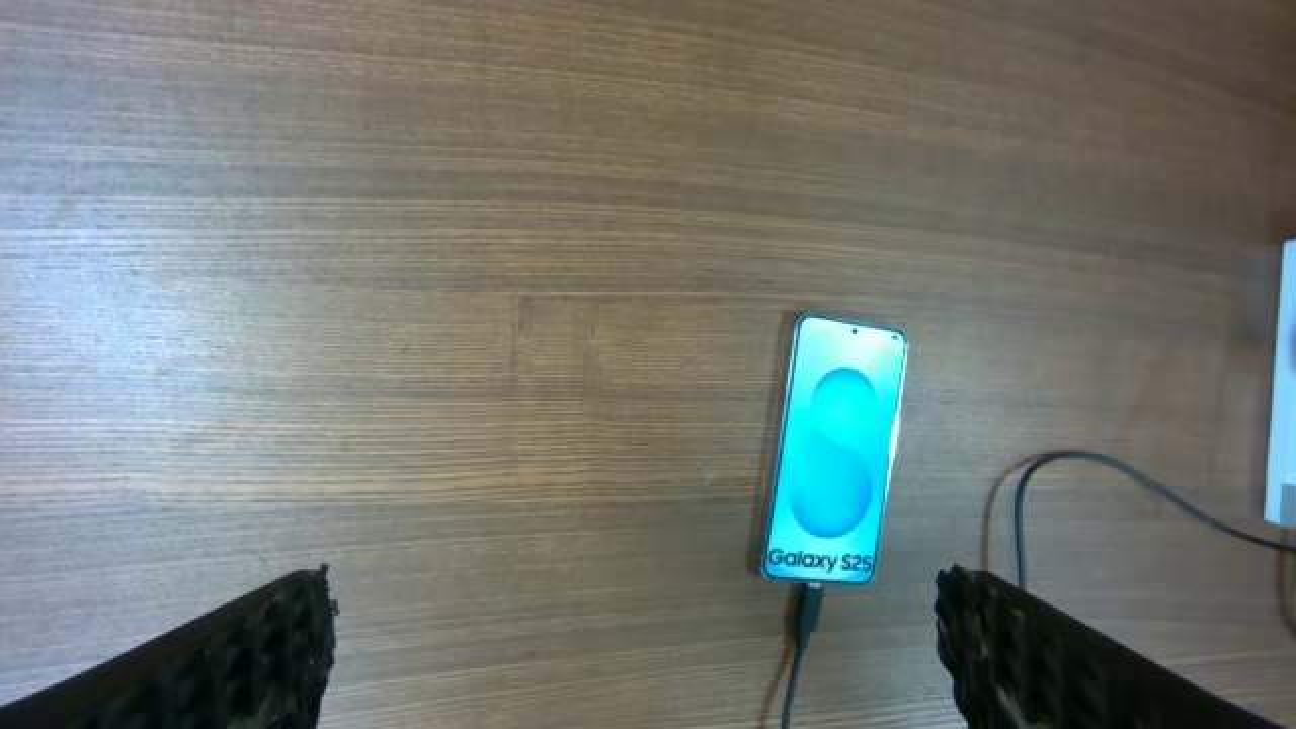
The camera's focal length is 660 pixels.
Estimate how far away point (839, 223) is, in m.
0.371
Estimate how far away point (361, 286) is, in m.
0.306
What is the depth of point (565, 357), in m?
0.332
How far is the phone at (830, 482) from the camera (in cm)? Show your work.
Actual size ~ 14.6 cm
Endpoints: (815, 582), (855, 322)
Size in the image = sqrt((855 - 815)**2 + (582 - 322)**2) = 263 px
Depth = focal length * actual size / size in the image = 660 * 14.6 / 263 = 36.6 cm
